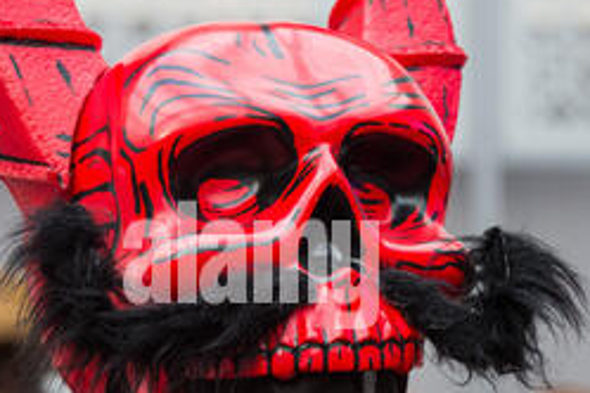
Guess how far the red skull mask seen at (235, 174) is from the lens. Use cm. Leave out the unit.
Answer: 172
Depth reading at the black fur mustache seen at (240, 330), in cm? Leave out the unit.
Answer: 163
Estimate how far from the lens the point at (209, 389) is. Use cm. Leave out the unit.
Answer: 167
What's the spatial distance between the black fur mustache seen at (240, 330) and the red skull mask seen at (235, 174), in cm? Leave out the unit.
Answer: 16
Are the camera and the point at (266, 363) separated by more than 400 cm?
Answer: No.
